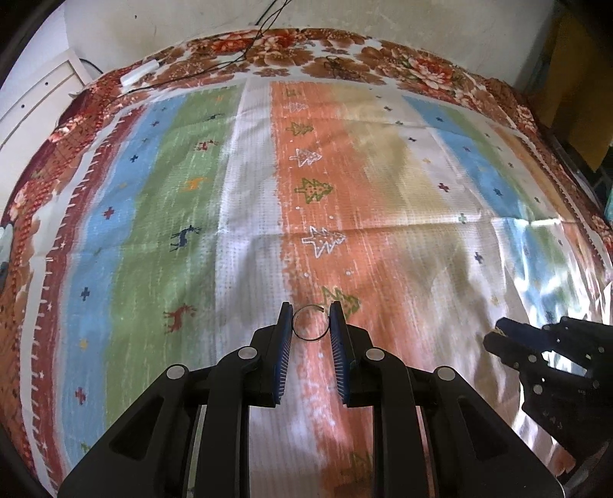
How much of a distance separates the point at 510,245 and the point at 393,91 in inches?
18.17

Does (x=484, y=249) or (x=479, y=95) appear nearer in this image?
(x=484, y=249)

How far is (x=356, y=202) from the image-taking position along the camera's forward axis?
0.262 m

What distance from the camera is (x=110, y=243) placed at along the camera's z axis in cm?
20.3

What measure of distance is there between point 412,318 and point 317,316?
9.0cm

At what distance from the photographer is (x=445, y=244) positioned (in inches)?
9.58

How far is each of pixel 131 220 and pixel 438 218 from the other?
37.5cm

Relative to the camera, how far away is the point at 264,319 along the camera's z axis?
0.188m

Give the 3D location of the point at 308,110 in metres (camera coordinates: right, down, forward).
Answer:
(-0.004, -0.250, 0.358)

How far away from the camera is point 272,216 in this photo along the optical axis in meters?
0.242

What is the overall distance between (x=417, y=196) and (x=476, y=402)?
271 mm

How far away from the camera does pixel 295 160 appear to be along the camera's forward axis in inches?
11.37

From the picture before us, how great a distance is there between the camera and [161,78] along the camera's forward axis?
1.421ft

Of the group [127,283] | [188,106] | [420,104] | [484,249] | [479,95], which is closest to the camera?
[127,283]

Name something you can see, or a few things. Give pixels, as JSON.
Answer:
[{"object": "thin dark wire ring", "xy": [310, 323]}]

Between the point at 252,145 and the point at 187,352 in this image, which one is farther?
the point at 252,145

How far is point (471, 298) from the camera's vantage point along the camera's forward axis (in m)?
0.214

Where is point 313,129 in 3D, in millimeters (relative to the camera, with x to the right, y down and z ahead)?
(5, -190, 328)
